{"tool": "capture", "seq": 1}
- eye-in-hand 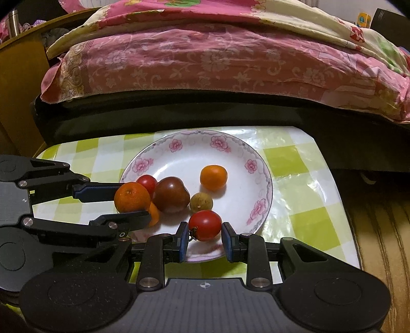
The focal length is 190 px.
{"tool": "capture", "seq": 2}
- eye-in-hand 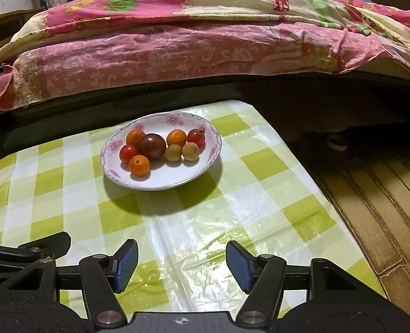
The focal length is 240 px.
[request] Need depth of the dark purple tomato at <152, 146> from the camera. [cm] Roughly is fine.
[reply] The distance from the camera to the dark purple tomato at <152, 146> is 34 cm.
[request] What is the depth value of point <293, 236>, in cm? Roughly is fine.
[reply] Point <293, 236> has a depth from the camera of 26 cm.
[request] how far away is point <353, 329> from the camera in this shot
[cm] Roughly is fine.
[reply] The z-distance from the camera to point <353, 329> is 4 cm.
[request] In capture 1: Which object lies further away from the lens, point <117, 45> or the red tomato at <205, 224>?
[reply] Comparing how far point <117, 45> and the red tomato at <205, 224> are from the camera, the farther is point <117, 45>.
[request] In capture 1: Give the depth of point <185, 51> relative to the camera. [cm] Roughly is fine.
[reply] Along the camera's viewing axis, point <185, 51> is 23 cm out.
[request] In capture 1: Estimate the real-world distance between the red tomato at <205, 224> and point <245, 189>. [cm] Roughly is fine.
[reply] Point <245, 189> lies at a distance from the red tomato at <205, 224> of about 9 cm.
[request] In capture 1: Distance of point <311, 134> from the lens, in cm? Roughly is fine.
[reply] The camera is separated from point <311, 134> by 30 cm.
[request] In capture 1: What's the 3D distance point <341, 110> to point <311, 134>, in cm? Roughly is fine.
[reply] The actual distance between point <341, 110> and point <311, 134> is close to 8 cm.
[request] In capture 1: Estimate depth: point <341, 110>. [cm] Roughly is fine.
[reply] Judging by eye, point <341, 110> is 26 cm from the camera.
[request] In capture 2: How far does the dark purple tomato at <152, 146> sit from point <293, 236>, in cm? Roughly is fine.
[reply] Taking depth into account, point <293, 236> and the dark purple tomato at <152, 146> are 22 cm apart.
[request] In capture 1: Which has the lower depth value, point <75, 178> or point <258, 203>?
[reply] Between point <75, 178> and point <258, 203>, the one more in the foreground is point <75, 178>.
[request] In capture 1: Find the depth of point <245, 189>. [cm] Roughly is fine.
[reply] From where the picture was taken, point <245, 189> is about 22 cm away.
